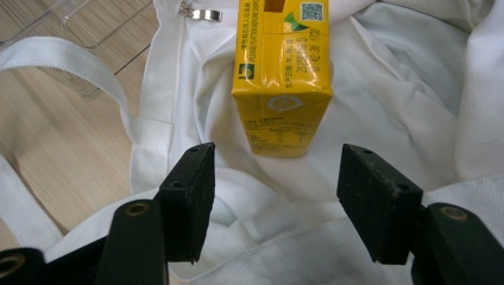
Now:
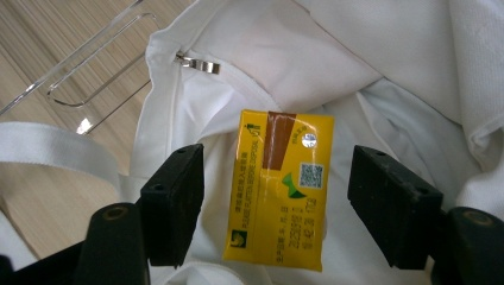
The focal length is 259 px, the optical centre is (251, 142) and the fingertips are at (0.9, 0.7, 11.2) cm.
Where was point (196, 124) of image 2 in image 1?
[201, 60]
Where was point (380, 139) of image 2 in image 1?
[381, 60]
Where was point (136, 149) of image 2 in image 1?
[144, 88]
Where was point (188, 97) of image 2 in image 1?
[193, 38]
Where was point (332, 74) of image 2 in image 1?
out of view
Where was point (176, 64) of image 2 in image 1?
[181, 17]
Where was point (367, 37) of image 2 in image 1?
out of view
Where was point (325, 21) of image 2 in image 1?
out of view
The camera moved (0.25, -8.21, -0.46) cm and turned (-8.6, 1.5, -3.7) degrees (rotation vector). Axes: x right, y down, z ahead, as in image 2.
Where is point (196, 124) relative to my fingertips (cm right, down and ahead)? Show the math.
In image 1: (201, 60)
Lens distortion: small
Corrected for the turn = (201, 60) rotated by (8.6, -1.5, 3.7) degrees = (198, 11)
Disparity in y = 11 - 124 = -113 px
Pixels from centre = 11 - 142 = -131 px
Depth = (focal length * move down - pixels from centre * move ahead) / disparity = (259 * (-8.21) - (-131) * (-0.46)) / (-113) = (-2126.39 - 60.26) / (-113) = -2186.65 / (-113) = 19.4 cm
Right of the camera = (x - centre x) * depth / focal length = (196 - 251) * 19.4 / 259 = -4.1 cm
Down from the camera = (y - centre y) * depth / focal length = (124 - 142) * 19.4 / 259 = -1.3 cm
From the fingertips = (right, down, depth) - fingertips = (-4.1, -1.3, 19.4) - (0.9, 0.7, 11.2) = (-5.0, -2.0, 8.2) cm
Between the fingers? no
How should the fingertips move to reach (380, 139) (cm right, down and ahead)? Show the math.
In image 1: (381, 60)
Lens distortion: small
Corrected for the turn = (381, 60) rotated by (8.6, -1.5, 3.7) degrees = (386, 25)
Disparity in y = 25 - 139 = -114 px
Pixels from centre = 25 - 142 = -117 px
Depth = (focal length * move down - pixels from centre * move ahead) / disparity = (259 * (-8.21) - (-117) * (-0.46)) / (-114) = (-2126.39 - 53.82) / (-114) = -2180.21 / (-114) = 19.1 cm
Right of the camera = (x - centre x) * depth / focal length = (380 - 251) * 19.1 / 259 = 9.5 cm
Down from the camera = (y - centre y) * depth / focal length = (139 - 142) * 19.1 / 259 = -0.2 cm
From the fingertips = (right, down, depth) - fingertips = (9.5, -0.2, 19.1) - (0.9, 0.7, 11.2) = (8.6, -0.9, 7.9) cm
Between the fingers? no
